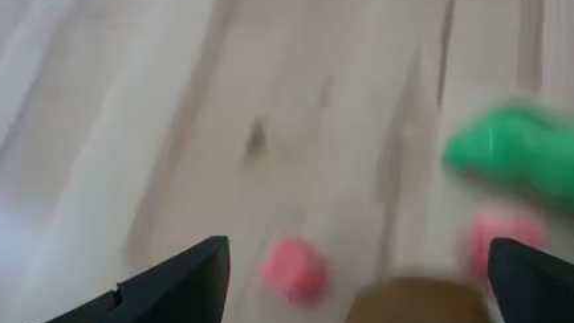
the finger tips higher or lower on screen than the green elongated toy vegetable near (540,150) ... lower
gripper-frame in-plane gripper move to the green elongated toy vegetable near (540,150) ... 7.9cm to the right, 0.7cm up
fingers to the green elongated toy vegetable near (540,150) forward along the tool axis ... 7.3cm
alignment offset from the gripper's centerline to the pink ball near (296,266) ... 2.1cm to the left, 4.1cm down
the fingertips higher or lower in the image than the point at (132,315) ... higher
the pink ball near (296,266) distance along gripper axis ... 6.2cm
